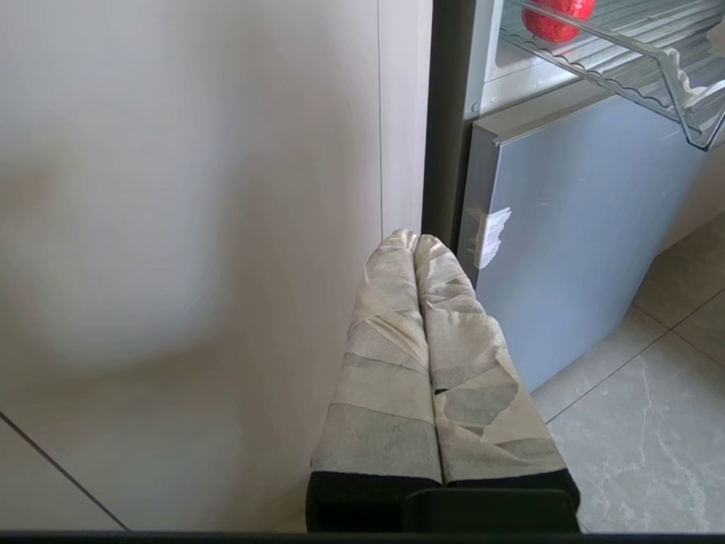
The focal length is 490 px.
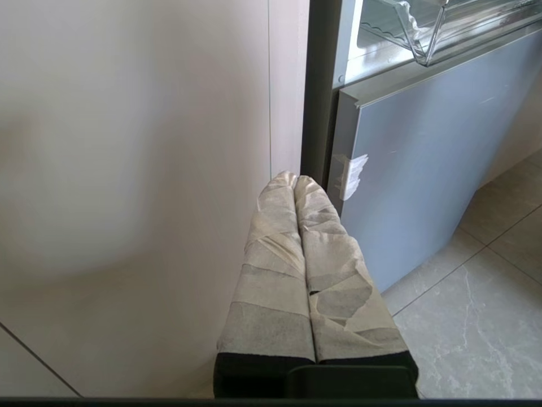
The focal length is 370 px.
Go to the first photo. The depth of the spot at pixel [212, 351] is 58 centimeters.
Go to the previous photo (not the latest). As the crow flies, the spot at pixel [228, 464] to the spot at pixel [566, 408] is 80 centimeters.
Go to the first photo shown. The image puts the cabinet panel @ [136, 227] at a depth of 43 centimeters.
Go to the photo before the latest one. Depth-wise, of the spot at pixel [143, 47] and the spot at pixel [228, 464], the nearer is the spot at pixel [143, 47].
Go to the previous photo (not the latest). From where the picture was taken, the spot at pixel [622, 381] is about 120 centimeters away.
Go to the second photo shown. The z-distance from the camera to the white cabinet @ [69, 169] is 41 centimeters.
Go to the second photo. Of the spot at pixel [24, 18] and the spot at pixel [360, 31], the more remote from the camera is the spot at pixel [360, 31].
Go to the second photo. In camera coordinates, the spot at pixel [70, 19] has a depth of 33 centimeters.
